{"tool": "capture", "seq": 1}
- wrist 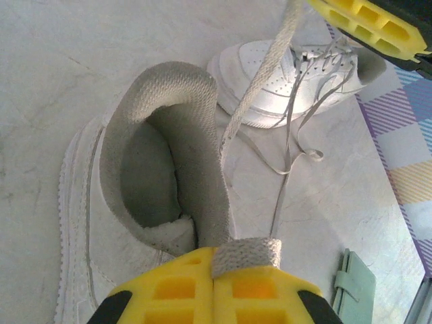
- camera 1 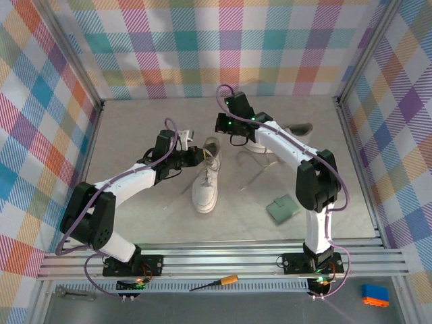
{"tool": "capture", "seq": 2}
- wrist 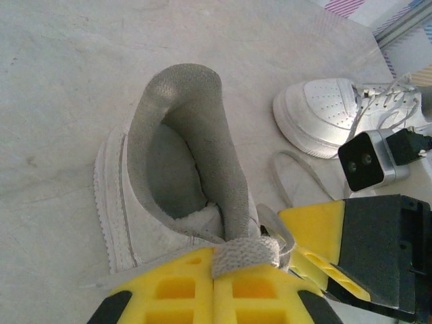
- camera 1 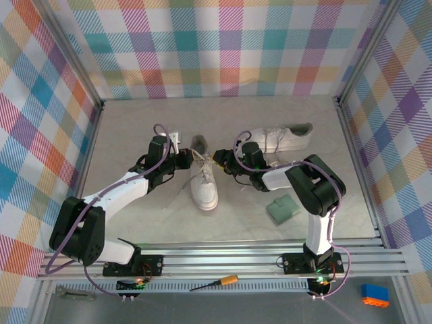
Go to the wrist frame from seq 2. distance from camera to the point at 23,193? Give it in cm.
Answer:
~18.2 cm
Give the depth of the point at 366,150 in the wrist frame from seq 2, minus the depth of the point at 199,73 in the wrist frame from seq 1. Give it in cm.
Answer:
6.4 cm
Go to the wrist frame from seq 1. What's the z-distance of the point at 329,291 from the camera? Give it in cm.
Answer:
~33.7 cm
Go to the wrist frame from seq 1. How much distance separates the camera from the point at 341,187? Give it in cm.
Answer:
~43.7 cm
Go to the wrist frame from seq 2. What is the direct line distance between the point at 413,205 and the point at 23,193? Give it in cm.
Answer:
~24.5 cm
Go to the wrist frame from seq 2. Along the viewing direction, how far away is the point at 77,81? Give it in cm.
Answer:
~22.9 cm
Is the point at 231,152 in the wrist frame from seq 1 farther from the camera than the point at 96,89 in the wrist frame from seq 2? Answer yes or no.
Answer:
Yes
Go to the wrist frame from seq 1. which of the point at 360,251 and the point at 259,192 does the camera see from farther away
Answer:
The point at 360,251
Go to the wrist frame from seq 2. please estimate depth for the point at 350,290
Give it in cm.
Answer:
~14.3 cm
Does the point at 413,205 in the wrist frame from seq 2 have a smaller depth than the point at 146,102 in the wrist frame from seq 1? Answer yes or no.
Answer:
No
